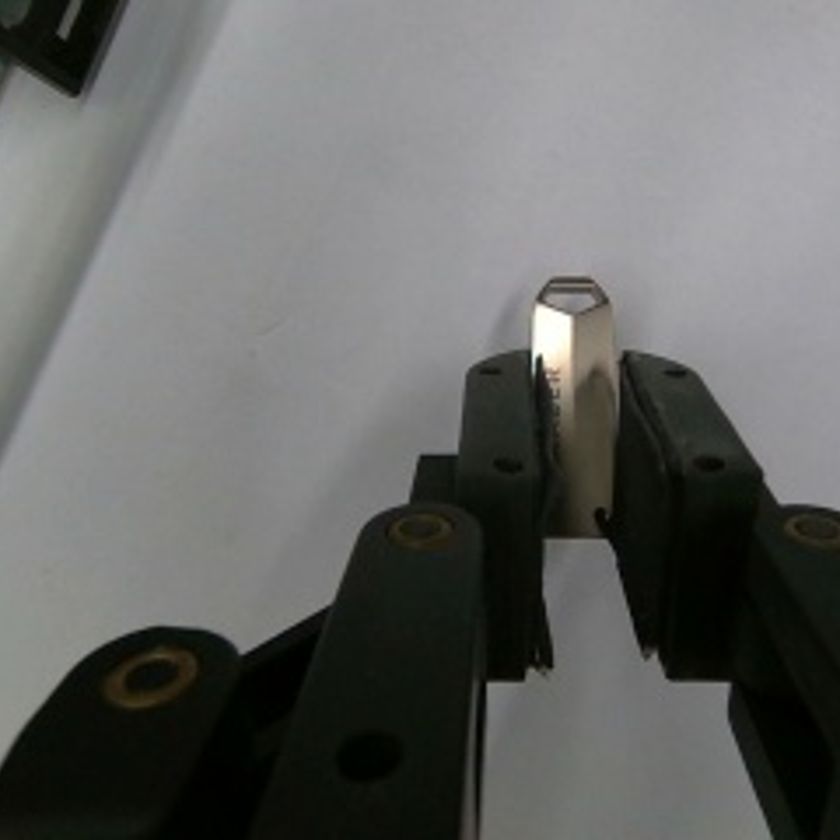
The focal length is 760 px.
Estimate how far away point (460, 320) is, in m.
0.124
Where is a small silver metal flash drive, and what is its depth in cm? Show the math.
Pixel: (575, 355)
Edges: (575, 278), (575, 533)
Size in the image = 533 − 278 = 255 px
True size ≈ 3.5 cm
Depth = focal length × true size / size in the image = 760 × 3.5 / 255 = 10.4 cm
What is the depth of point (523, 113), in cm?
12.3
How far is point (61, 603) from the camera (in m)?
0.121
